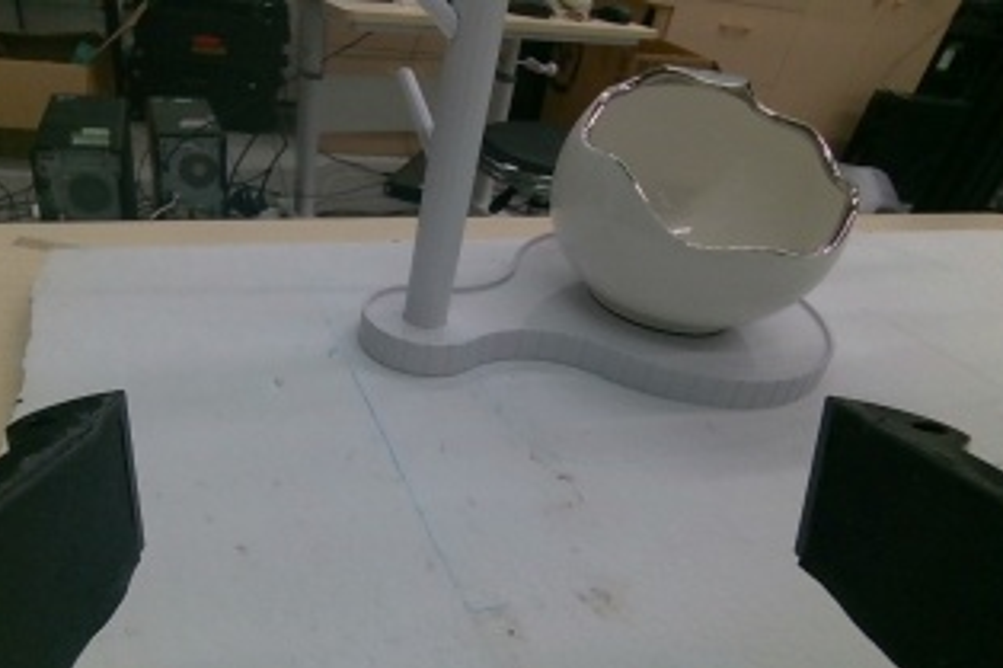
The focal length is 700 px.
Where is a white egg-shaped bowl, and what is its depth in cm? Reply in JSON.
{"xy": [701, 196], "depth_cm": 36.8}
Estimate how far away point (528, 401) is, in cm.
30.1
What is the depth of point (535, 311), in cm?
33.9
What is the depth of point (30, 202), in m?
2.01
